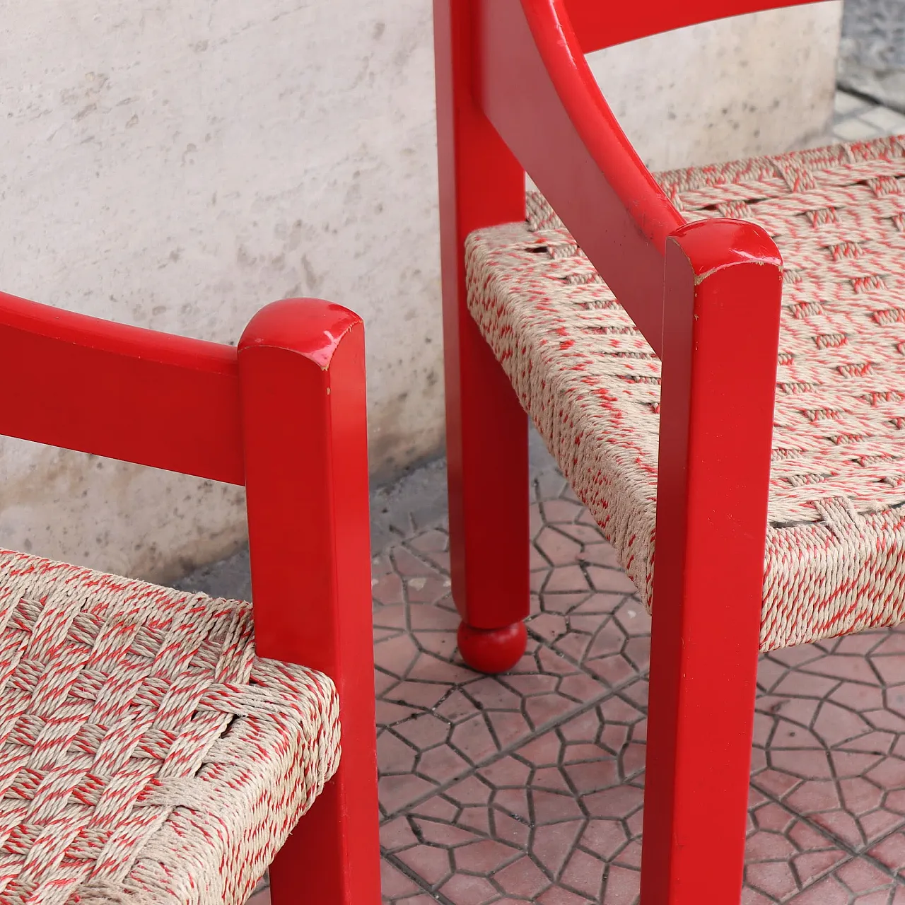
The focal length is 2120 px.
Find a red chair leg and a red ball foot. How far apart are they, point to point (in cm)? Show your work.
Red chair leg: at (487, 505), depth ≈ 153.8 cm
Red ball foot: at (492, 646), depth ≈ 159.0 cm
Gap across the image ≈ 10.7 cm
Depth gap = 159.0 - 153.8 = 5.2 cm
Straight-line distance = sqrt(gap across the image^2 + depth gap^2) = sqrt(10.7^2 + 5.2^2) = 11.9 cm
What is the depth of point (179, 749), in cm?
108.6
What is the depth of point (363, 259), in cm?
169.0
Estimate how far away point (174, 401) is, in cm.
107.4
